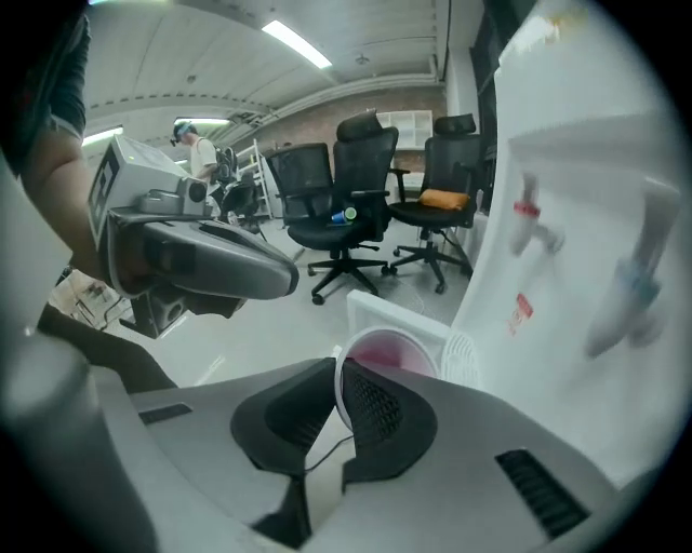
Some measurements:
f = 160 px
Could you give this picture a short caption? Gripper holding a cup in an office
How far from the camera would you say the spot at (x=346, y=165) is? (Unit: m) 1.03 m
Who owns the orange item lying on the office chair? Can't tell from the photo.
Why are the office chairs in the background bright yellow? They aren't yellow; the office chairs are black.
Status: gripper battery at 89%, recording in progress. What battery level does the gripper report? The gripper reports a battery level of 89%.
